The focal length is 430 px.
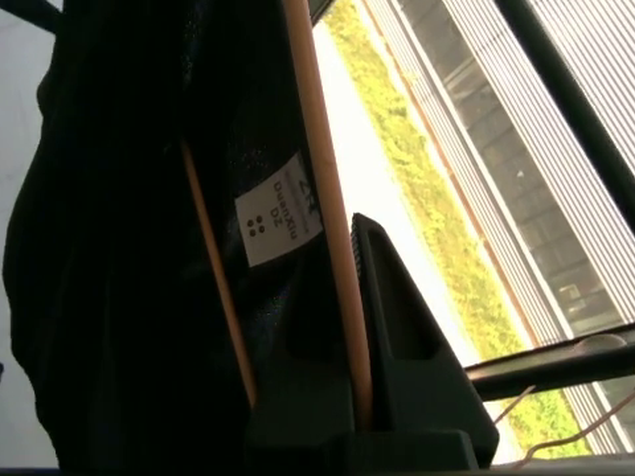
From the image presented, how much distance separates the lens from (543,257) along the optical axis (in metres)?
2.008

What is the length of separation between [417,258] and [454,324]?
0.382 m

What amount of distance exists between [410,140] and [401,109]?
18.5 cm

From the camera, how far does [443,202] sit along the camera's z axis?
2.245m

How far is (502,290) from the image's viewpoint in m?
2.113

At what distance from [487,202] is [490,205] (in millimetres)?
19

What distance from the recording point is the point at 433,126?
7.593ft

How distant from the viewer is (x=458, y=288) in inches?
86.70

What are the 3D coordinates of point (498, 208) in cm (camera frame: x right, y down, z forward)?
(88.4, -14.7, 212.9)

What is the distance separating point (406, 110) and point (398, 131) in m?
0.118

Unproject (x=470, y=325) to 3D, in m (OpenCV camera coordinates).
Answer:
(0.763, 0.439, 2.170)

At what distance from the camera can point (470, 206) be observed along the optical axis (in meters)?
2.220

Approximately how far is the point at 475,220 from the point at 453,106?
0.596m

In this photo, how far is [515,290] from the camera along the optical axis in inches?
83.35

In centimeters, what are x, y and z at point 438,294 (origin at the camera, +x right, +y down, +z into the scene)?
(62.2, 28.9, 223.8)

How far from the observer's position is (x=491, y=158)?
2.118m

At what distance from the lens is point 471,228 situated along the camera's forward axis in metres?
2.183

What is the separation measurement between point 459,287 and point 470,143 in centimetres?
73.0
